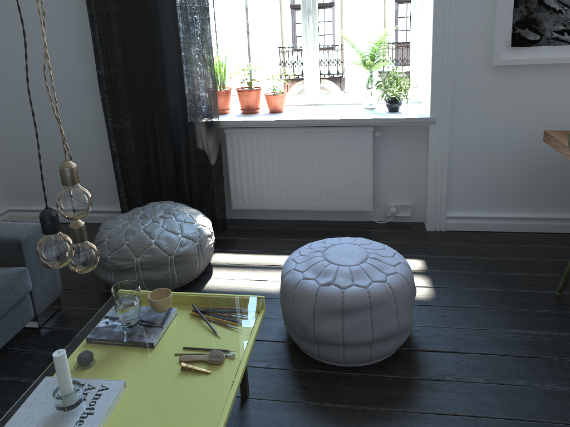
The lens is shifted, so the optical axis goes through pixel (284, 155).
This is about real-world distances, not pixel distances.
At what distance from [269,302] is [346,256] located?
591 mm

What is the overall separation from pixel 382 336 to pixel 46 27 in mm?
2892

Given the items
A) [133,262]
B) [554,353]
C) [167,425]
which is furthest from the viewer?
[167,425]

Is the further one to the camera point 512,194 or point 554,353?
point 512,194

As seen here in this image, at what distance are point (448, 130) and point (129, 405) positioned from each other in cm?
984

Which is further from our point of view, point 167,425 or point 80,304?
point 167,425

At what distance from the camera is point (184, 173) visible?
326 cm

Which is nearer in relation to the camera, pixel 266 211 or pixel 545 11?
pixel 545 11

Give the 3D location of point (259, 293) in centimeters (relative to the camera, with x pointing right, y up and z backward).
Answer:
(-14, -74, -262)

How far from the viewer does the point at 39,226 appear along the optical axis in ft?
7.95

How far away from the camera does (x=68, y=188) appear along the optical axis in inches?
41.2

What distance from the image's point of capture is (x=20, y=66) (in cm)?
342

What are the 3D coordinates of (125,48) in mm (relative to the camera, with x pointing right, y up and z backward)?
(-1011, 679, -3108)

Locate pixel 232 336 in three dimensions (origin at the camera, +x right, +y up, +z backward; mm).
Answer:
(-1130, -3932, -10638)

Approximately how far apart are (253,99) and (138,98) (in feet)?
2.50

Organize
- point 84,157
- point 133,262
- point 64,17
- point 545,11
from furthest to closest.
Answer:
point 84,157 > point 64,17 > point 545,11 > point 133,262

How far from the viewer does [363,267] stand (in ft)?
6.82

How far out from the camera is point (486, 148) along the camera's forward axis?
3064 millimetres

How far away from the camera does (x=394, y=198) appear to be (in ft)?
11.1

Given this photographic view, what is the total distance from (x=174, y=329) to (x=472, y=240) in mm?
9354

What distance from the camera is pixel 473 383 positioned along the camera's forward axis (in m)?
1.91

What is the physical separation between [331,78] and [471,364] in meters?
2.16

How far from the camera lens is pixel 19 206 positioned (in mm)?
3754
